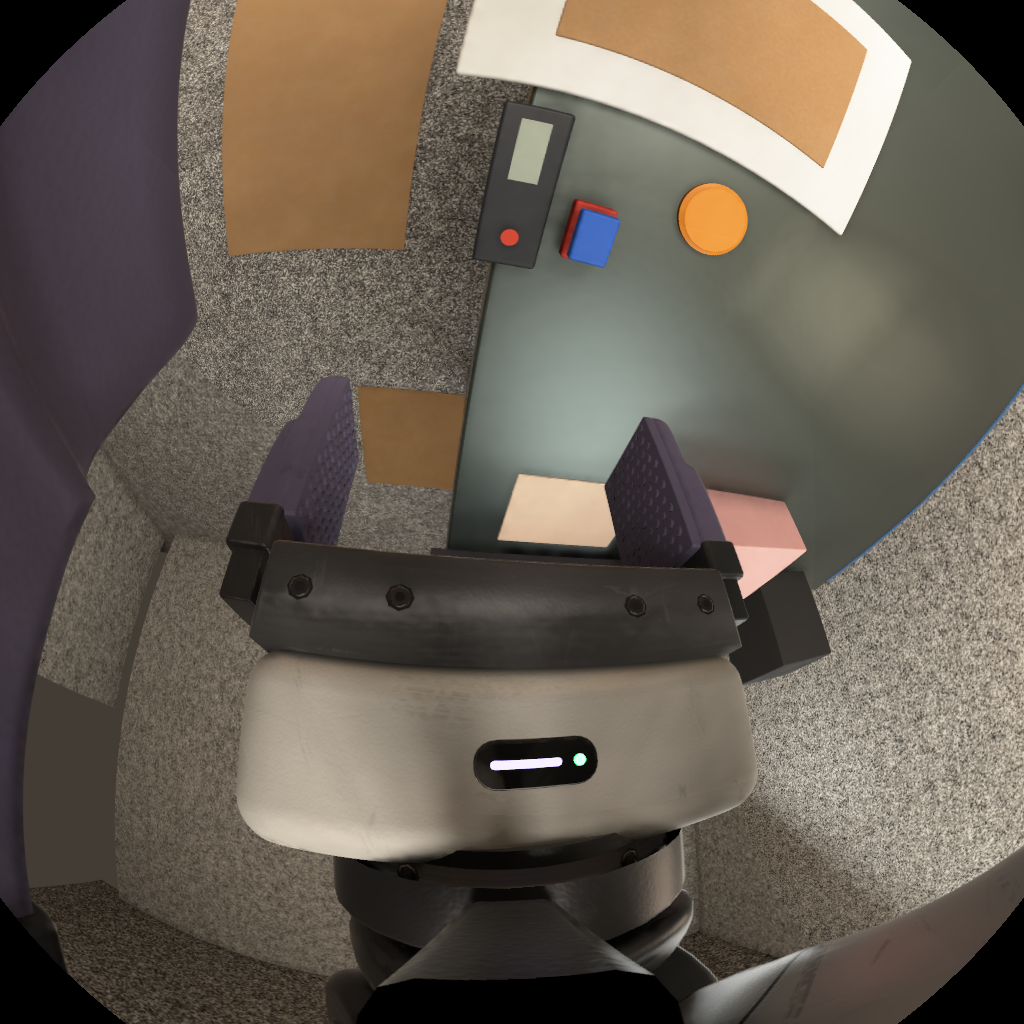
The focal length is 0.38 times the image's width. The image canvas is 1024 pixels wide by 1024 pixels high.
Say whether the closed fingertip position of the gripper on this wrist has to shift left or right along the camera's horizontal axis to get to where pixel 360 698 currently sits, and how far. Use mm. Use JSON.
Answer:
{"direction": "left", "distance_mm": 16}

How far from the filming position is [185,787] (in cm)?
115.3

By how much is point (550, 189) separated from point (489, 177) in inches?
2.10

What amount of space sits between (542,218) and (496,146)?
8.0 centimetres

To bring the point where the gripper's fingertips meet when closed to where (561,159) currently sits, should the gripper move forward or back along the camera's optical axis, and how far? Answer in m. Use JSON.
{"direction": "forward", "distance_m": 0.098}

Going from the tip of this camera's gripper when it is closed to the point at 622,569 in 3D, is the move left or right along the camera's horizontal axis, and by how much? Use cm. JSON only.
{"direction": "right", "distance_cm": 2.8}

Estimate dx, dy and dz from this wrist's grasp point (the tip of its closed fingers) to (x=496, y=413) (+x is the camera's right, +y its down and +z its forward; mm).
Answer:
(-14, -99, 349)

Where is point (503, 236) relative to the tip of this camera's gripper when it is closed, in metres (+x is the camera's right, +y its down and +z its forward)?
(-0.002, -0.220, 0.155)

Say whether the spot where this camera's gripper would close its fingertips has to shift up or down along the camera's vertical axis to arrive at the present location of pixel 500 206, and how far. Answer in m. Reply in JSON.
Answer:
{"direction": "up", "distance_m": 0.240}

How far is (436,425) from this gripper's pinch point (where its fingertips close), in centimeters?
141.8

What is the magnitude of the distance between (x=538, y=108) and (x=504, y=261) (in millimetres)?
153

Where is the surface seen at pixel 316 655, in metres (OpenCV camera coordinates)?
(-0.032, 0.023, 0.054)

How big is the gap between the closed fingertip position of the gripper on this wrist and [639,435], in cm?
5.0

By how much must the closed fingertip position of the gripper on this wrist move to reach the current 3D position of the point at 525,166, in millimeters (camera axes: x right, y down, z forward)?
(17, -263, 103)

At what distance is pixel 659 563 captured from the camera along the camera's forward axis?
107mm

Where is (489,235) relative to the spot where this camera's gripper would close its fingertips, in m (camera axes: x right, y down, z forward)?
(-0.014, -0.223, 0.157)

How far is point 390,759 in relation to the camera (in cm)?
4.5

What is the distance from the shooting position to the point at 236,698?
1564 mm

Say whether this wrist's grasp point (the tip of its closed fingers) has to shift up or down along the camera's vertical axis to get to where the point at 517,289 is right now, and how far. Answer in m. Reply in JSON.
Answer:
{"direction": "up", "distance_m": 0.198}

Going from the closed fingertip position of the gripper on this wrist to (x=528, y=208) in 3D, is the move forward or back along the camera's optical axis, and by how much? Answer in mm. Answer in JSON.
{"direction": "forward", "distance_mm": 137}
